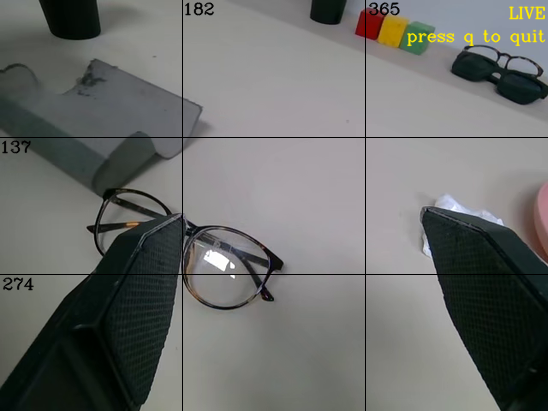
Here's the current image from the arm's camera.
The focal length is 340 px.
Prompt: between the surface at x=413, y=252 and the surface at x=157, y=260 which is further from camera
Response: The surface at x=413, y=252.

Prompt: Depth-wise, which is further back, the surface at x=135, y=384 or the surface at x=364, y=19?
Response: The surface at x=364, y=19.

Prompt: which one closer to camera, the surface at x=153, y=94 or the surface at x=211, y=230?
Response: The surface at x=211, y=230.

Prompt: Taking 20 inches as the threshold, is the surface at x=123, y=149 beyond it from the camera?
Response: Nope.

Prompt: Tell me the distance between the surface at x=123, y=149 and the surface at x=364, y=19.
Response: 19.2 inches.

